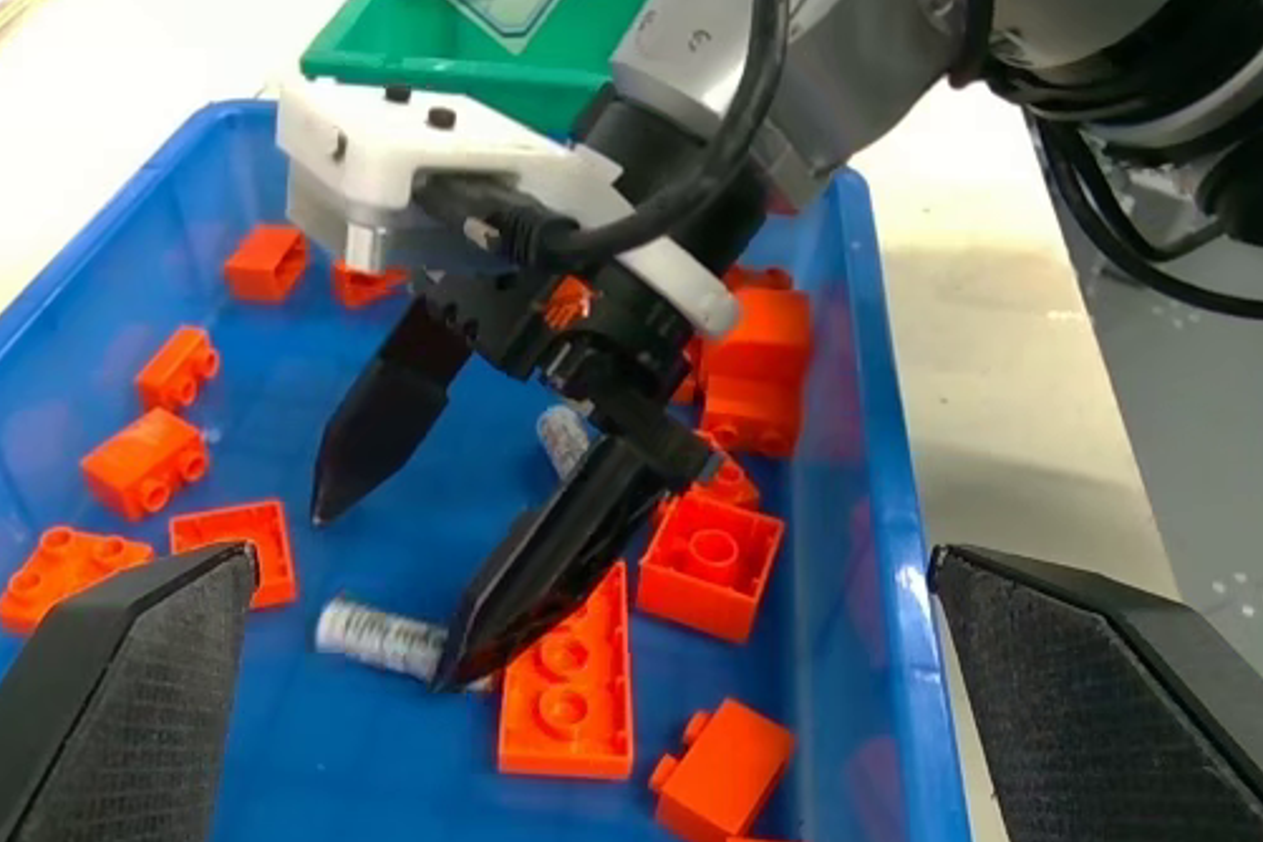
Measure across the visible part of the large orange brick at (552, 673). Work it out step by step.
Physical span ≈ 2.9 cm
Edges: (502, 673), (628, 673)
Span in the image = 628 - 502 = 126 px
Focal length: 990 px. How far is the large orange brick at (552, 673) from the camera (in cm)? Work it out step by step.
Depth = focal length × physical span / span in the image = 990 × 2.9 / 126 = 22.8 cm
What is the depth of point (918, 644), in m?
0.190
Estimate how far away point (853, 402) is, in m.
0.248
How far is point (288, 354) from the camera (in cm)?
33.9
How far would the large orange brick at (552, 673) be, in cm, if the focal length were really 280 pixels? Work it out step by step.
Depth = focal length × physical span / span in the image = 280 × 2.9 / 126 = 6.4 cm
